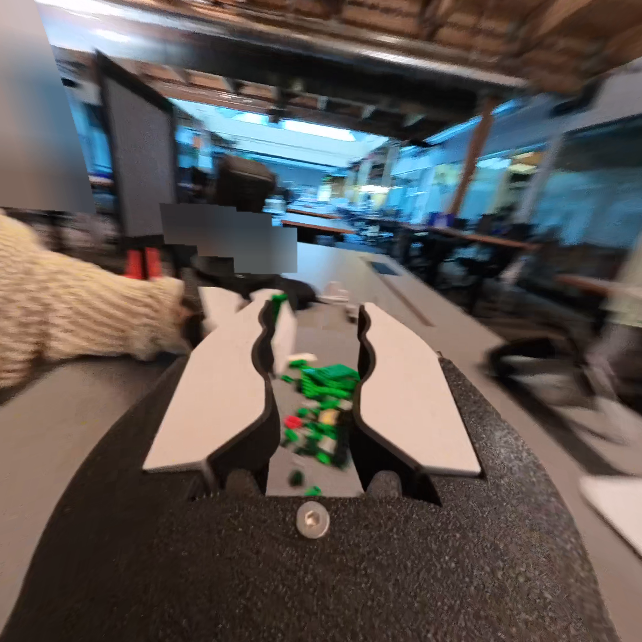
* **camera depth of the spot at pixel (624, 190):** 371 centimetres.
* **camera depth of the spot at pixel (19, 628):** 4 centimetres.
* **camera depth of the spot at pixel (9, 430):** 23 centimetres.
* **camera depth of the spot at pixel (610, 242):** 379 centimetres.
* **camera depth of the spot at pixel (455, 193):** 481 centimetres.
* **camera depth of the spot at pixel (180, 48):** 397 centimetres.
